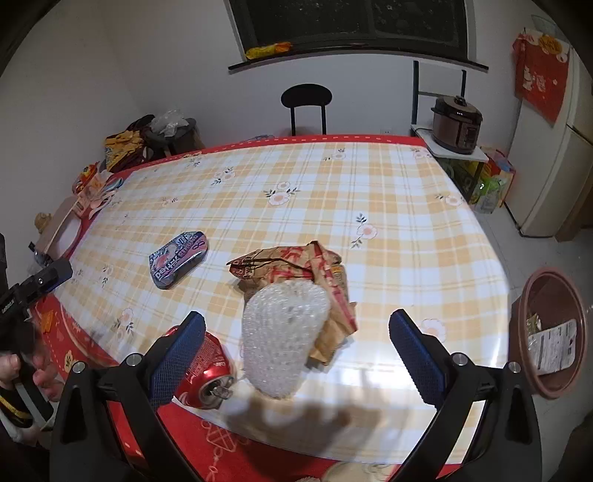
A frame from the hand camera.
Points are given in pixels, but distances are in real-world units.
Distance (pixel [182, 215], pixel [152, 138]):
97 cm
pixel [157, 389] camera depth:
6 cm
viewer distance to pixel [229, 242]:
38 cm
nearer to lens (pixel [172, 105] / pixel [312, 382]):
pixel [312, 382]
